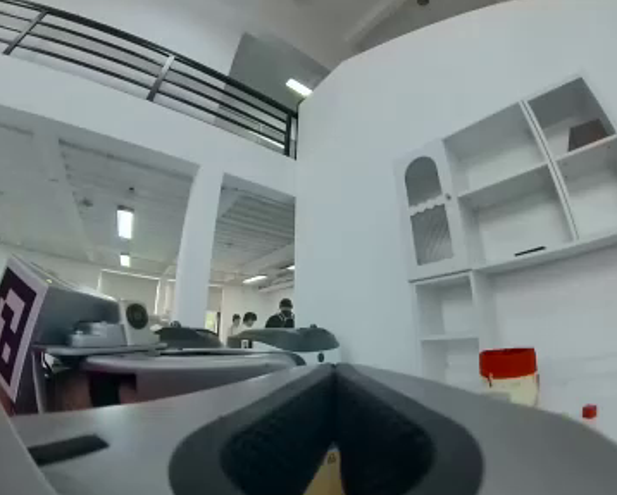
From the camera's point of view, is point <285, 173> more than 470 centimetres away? No.
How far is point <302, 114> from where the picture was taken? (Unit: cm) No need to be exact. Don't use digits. Two hundred seventy-six centimetres.
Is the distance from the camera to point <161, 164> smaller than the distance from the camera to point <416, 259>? No.
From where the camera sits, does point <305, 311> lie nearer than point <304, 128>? Yes.
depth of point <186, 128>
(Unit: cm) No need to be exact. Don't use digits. One hundred ninety-six centimetres.
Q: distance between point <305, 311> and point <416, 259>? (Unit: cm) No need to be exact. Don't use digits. One hundred seventeen centimetres.
